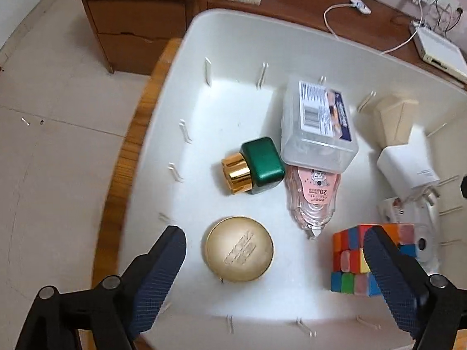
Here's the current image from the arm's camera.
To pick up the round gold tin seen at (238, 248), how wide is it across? 5.5 centimetres
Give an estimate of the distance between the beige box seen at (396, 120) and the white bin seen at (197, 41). 19.3 centimetres
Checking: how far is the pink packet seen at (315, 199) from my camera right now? 20.7 centimetres
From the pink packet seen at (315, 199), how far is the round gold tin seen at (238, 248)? 7.4 centimetres
